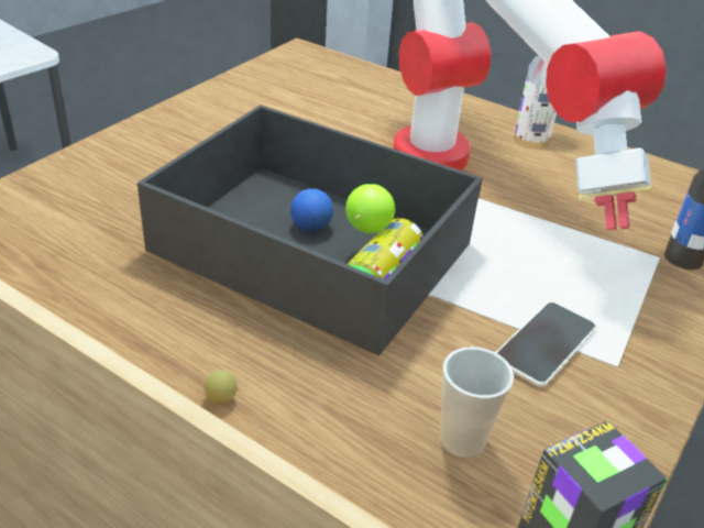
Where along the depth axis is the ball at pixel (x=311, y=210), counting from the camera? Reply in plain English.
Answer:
The estimated depth of the ball at pixel (x=311, y=210) from the camera is 46.4 inches.
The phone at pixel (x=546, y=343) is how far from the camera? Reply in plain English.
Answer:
Relative to the camera, the phone at pixel (x=546, y=343) sits at a depth of 41.2 inches.
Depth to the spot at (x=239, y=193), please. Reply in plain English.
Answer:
The range from the camera to the spot at (x=239, y=193) is 51.1 inches.
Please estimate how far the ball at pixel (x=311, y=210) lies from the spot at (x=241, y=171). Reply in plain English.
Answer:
The distance of the ball at pixel (x=311, y=210) from the spot at (x=241, y=171) is about 7.7 inches.
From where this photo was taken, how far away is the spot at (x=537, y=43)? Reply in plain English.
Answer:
The spot at (x=537, y=43) lies at roughly 43.7 inches from the camera.
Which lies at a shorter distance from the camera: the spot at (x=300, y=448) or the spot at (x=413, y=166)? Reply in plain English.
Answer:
Depth-wise, of the spot at (x=300, y=448) and the spot at (x=413, y=166), the nearer is the spot at (x=300, y=448).
